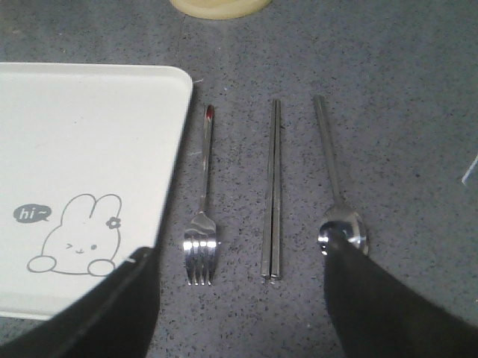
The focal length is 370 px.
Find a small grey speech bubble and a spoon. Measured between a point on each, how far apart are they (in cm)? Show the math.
Small grey speech bubble: pixel (28, 212), depth ~ 30.9 cm
Spoon: pixel (340, 218), depth ~ 29.1 cm
Gap across the image ~ 25.5 cm
Depth gap = 30.9 - 29.1 = 1.8 cm
Straight-line distance = sqrt(gap across the image**2 + depth gap**2) = sqrt(25.5**2 + 1.8**2) = 25.6 cm
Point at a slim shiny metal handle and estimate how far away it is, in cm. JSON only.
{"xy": [210, 110], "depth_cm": 37.0}
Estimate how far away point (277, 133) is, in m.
0.346
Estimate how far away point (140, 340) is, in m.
0.096
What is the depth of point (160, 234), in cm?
29.2
